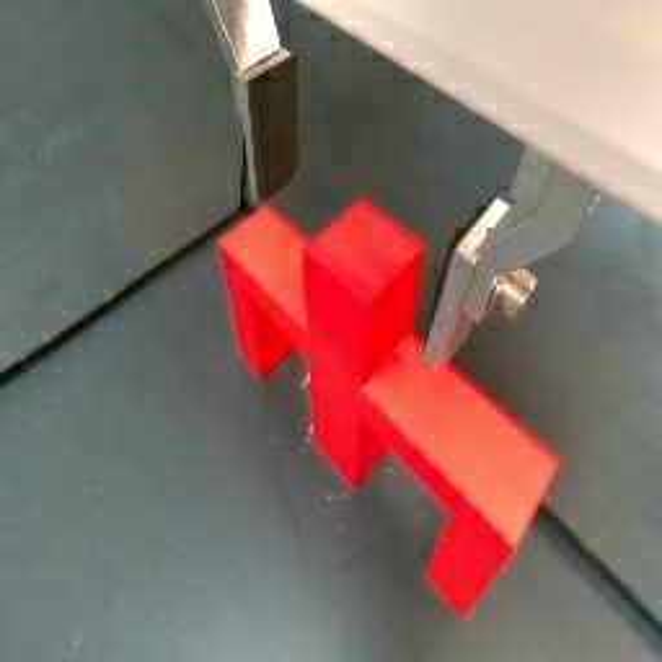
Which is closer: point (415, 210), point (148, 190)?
Point (415, 210) is closer.
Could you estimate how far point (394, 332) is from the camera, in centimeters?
15.2 centimetres or so.
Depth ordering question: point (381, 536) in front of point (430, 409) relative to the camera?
No
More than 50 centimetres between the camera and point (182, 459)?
No
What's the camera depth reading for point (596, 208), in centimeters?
About 18.5 centimetres from the camera.
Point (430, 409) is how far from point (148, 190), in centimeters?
They're about 22.3 centimetres apart.
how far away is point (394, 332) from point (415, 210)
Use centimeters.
Looks like 10.1 centimetres.
